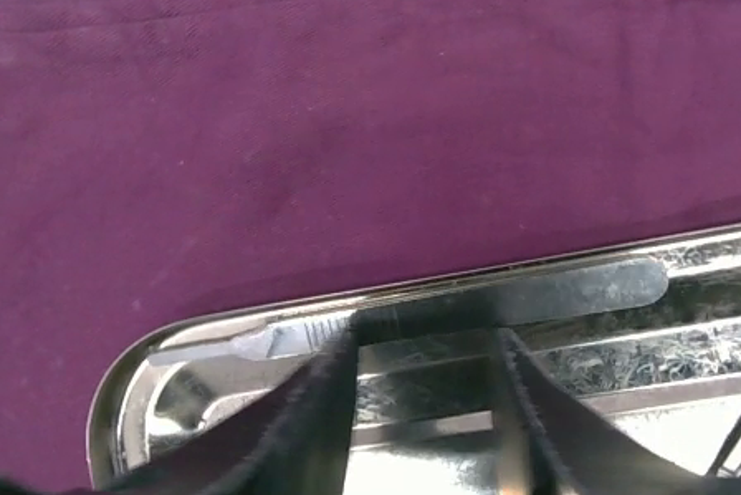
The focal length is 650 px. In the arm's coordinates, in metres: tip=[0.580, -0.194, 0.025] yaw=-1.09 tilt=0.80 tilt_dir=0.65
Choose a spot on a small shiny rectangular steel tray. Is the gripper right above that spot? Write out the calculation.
Small shiny rectangular steel tray: at (672, 368)
Going straight down, the gripper lands at: (428, 335)
Offset right in the image ~ 0.056 m
Offset up in the image ~ -0.005 m
Image right, in the arm's axes = (cos(yaw), sin(yaw)) = (cos(-1.09), sin(-1.09)) = (0.462, -0.887)
Image up, in the arm's axes = (-sin(yaw), cos(yaw)) = (0.887, 0.462)
Move = offset right * image right + offset up * image up = 0.056 * (0.462, -0.887) + (-0.005) * (0.887, 0.462) = (0.021, -0.052) m
Goal = tip + move = (0.580, -0.194) + (0.021, -0.052) = (0.601, -0.246) m
Distance to move = sqrt(0.021**2 + (-0.052)**2) = 0.056 m
Lined up (within 0.02 m)? 0.056 >= 0.02, so no
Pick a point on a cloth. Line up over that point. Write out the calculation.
Cloth: at (157, 148)
Going straight down, the gripper lands at: (428, 335)
Offset right in the image ~ -0.068 m
Offset up in the image ~ 0.045 m
Image right, in the arm's axes = (cos(yaw), sin(yaw)) = (cos(-1.09), sin(-1.09)) = (0.462, -0.887)
Image up, in the arm's axes = (-sin(yaw), cos(yaw)) = (0.887, 0.462)
Move = offset right * image right + offset up * image up = -0.068 * (0.462, -0.887) + 0.045 * (0.887, 0.462) = (0.008, 0.081) m
Goal = tip + move = (0.580, -0.194) + (0.008, 0.081) = (0.588, -0.113) m
Distance to move = sqrt(0.008**2 + 0.081**2) = 0.081 m
Lined up to begin with (within 0.02 m)? 0.081 >= 0.02, so no
